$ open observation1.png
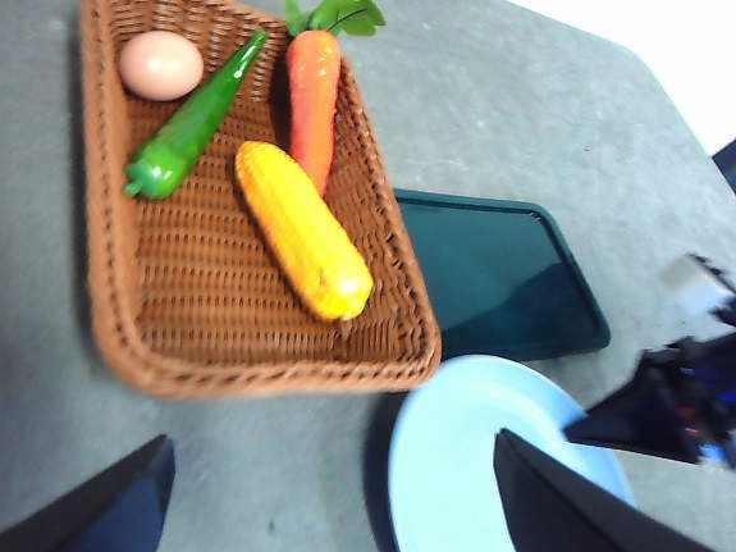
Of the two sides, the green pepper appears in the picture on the left.
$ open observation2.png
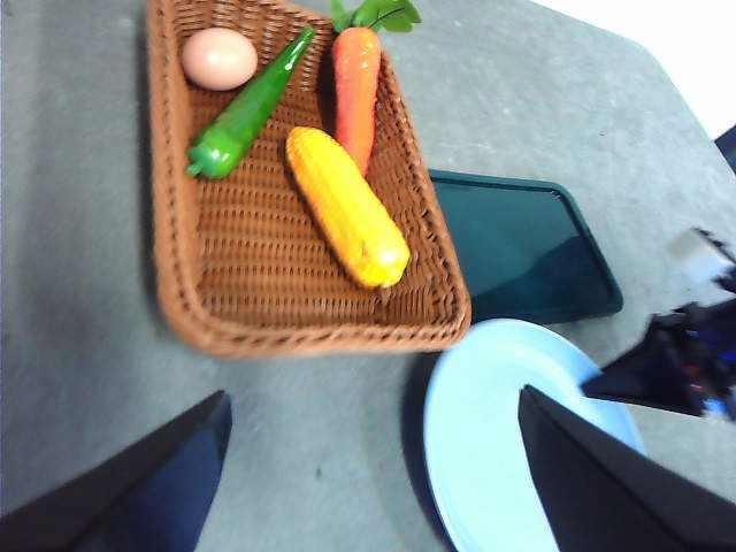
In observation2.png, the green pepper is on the left.
